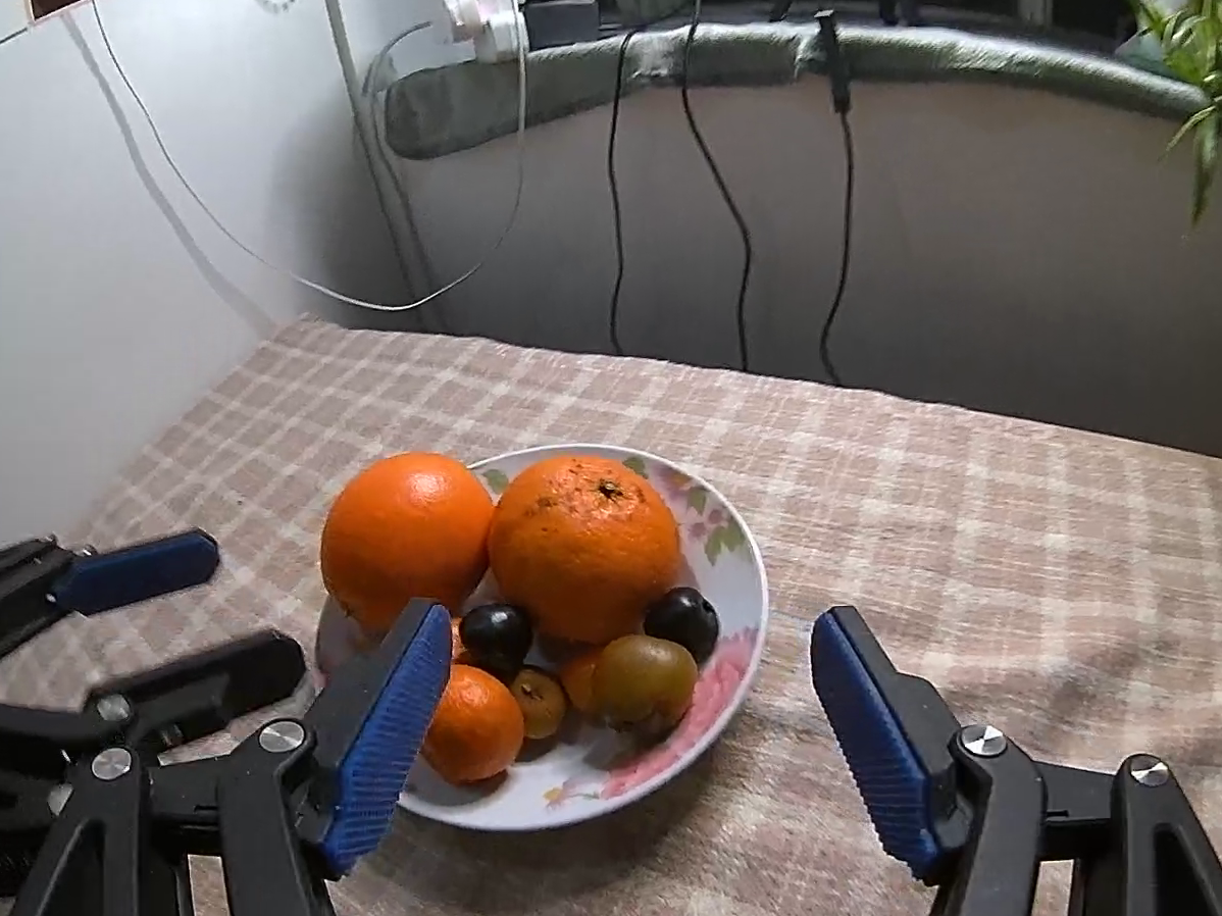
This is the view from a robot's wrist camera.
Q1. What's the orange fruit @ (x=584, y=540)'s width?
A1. 6.5 cm

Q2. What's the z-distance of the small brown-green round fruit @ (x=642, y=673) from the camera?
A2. 18.0 cm

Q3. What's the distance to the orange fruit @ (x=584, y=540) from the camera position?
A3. 20.5 cm

